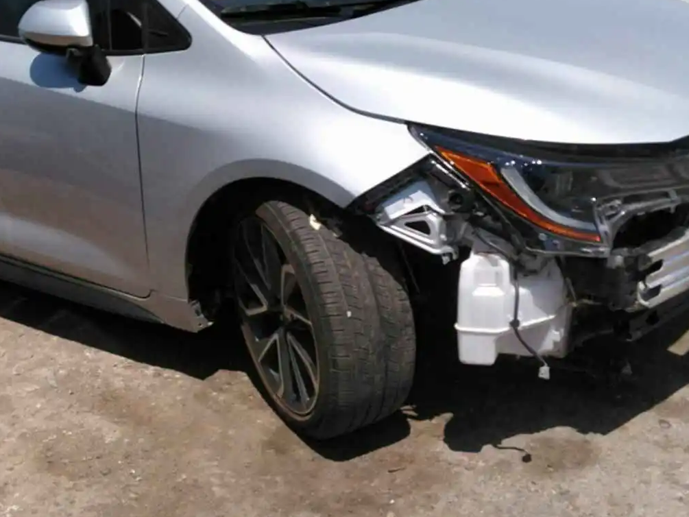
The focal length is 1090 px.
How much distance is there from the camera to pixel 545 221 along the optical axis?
277 cm

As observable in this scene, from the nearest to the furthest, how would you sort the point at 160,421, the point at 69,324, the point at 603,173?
the point at 603,173 < the point at 160,421 < the point at 69,324

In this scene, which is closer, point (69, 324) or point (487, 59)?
point (487, 59)

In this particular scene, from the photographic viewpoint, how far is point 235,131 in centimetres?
307

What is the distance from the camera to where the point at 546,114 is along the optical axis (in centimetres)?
281

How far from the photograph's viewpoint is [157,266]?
3.45 m

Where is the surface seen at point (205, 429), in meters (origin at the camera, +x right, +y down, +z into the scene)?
(-0.45, 0.55, 3.52)

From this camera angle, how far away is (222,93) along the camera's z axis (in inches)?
123

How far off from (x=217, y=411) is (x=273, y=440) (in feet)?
0.91

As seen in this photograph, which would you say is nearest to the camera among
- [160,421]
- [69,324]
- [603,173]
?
[603,173]

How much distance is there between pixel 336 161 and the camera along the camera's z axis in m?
2.88

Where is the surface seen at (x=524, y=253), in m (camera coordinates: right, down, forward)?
(0.46, -0.01, 2.82)

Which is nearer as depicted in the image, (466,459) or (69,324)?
(466,459)

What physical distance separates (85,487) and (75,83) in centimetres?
128

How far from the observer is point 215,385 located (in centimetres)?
377

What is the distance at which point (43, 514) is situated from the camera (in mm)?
3192

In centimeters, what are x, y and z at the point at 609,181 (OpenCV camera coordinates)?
(68, -20, 281)

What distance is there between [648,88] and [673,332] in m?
1.16

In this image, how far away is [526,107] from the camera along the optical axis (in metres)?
2.82

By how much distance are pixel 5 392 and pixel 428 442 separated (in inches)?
61.8

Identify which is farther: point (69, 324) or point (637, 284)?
point (69, 324)

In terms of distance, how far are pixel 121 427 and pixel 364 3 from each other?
5.23ft

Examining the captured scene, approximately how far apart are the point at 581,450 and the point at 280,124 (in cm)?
131
